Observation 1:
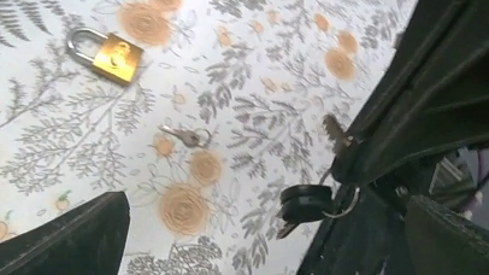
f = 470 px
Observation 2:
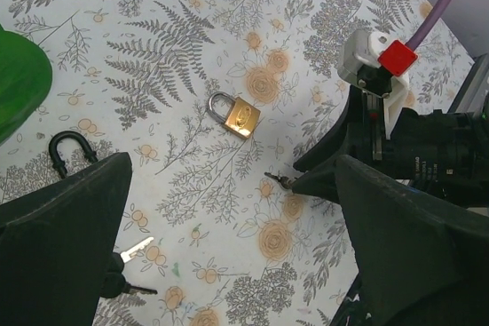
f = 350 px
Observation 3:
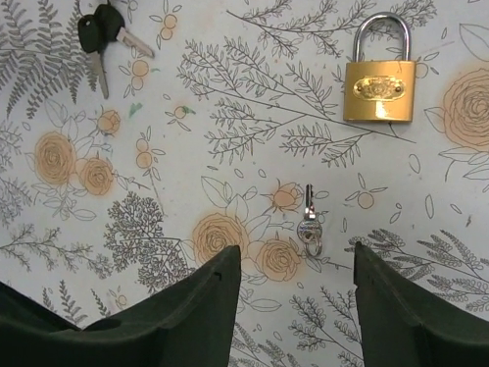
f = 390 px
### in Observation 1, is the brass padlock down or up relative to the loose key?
up

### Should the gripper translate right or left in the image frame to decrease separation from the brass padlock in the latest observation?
right

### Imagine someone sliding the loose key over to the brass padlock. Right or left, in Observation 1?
left

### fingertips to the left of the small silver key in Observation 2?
No.

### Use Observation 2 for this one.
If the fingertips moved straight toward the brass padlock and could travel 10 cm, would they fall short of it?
Yes.

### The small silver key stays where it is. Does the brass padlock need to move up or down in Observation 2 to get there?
down

